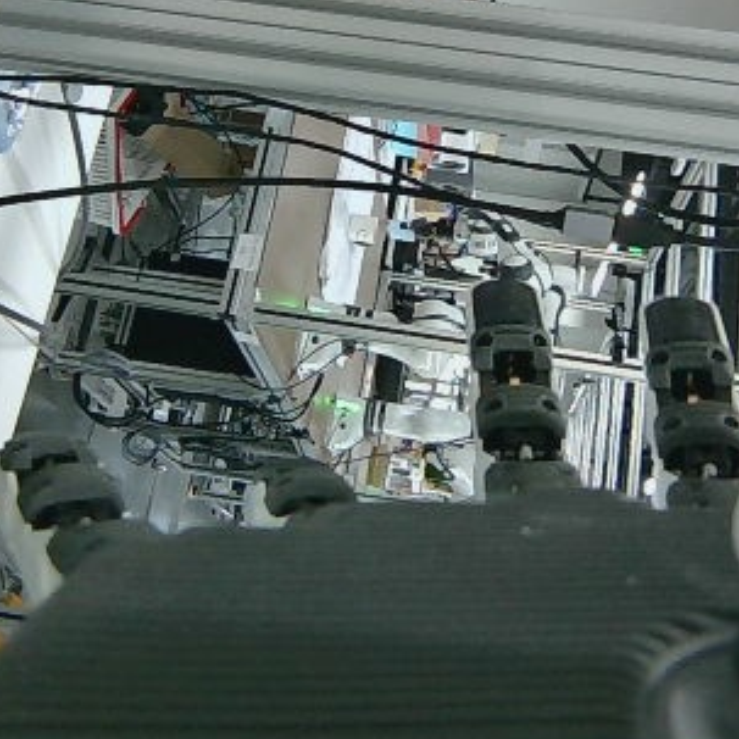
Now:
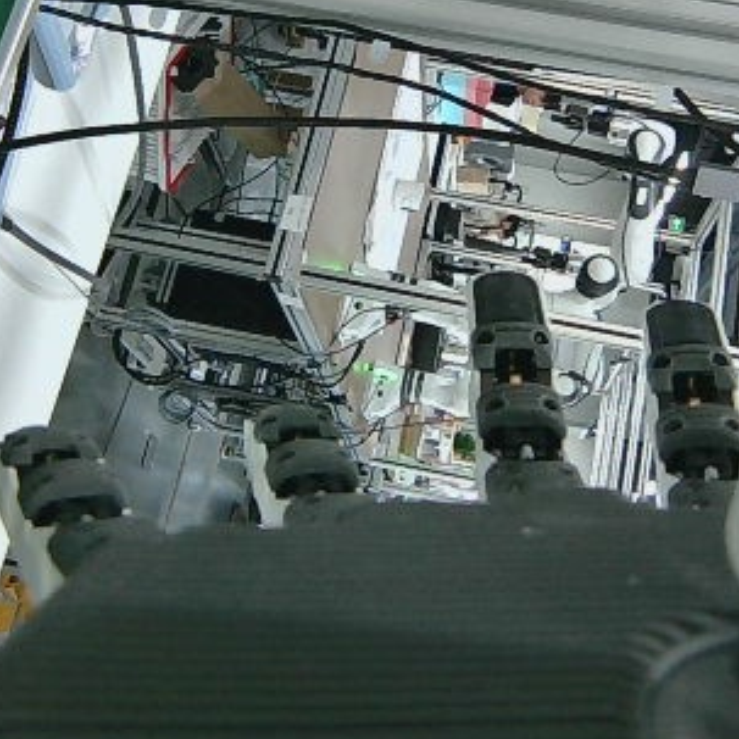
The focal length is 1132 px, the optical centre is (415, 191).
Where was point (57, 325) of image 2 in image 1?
[7, 375]
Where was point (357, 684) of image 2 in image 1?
on the gripper
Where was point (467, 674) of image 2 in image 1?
on the gripper
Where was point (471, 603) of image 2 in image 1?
on the gripper
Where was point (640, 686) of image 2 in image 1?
on the gripper
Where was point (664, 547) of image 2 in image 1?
on the gripper
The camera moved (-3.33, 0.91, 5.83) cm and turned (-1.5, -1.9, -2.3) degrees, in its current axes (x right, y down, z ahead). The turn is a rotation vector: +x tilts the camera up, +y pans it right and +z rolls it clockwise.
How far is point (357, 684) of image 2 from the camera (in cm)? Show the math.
Match in image 1: it moves with the camera, so can't triangulate
Depth ≈ 8.3 cm
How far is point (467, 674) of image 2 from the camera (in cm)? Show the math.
Match in image 1: it moves with the camera, so can't triangulate
Depth ≈ 8.4 cm
